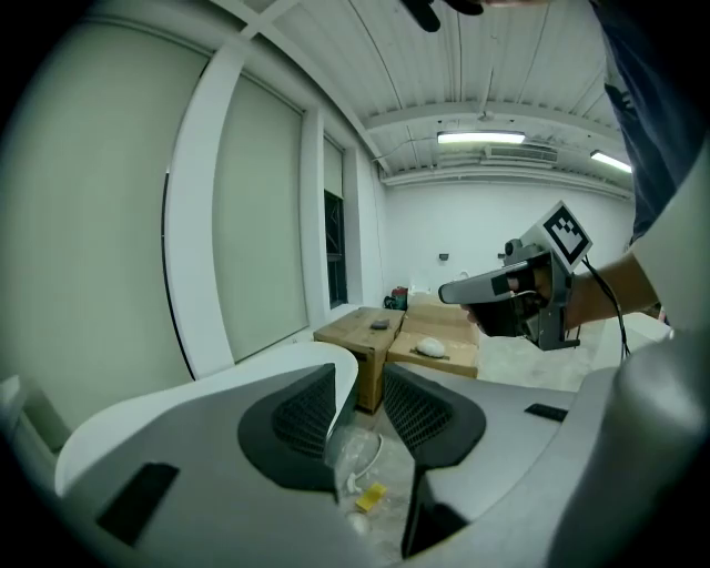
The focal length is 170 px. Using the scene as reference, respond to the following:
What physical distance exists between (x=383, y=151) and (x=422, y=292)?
2.38 m

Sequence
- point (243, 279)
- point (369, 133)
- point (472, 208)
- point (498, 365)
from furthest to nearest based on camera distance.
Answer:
point (472, 208)
point (369, 133)
point (498, 365)
point (243, 279)

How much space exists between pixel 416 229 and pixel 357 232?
1.54m

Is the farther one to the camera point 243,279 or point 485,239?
point 485,239

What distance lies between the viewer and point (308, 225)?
1291 mm

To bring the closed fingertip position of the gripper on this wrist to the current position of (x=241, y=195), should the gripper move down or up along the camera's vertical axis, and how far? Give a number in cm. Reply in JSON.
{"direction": "up", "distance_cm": 58.7}

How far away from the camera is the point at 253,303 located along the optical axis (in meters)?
0.98

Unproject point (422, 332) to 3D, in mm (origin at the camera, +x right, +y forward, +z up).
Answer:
(477, 1136, -346)

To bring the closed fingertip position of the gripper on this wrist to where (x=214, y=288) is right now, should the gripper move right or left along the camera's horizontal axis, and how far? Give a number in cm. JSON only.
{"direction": "left", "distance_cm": 66.2}

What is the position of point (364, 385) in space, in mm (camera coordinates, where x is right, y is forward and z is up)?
(52, 912, -605)

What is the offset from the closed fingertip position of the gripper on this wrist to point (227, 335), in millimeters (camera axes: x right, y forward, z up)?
(-745, 700, -244)

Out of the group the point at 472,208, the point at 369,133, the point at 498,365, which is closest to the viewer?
the point at 498,365

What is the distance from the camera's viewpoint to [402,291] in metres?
3.03

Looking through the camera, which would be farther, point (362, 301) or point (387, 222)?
point (387, 222)

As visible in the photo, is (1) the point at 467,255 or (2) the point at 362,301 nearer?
(2) the point at 362,301

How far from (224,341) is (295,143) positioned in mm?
1555

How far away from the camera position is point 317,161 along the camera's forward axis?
1176 mm

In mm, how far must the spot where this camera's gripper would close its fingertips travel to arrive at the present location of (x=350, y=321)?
1200

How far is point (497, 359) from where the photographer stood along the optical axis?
1287 millimetres

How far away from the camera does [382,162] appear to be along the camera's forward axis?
2.33 m

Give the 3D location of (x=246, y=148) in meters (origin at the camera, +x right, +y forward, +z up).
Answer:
(-0.692, 0.778, 0.869)

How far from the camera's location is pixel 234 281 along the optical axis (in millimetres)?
853

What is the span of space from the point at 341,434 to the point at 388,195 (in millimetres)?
3496

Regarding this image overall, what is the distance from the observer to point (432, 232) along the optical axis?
285.4 centimetres

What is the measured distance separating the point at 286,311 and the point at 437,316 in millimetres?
1149

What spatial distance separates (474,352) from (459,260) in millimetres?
2392

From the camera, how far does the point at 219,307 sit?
26.24 inches
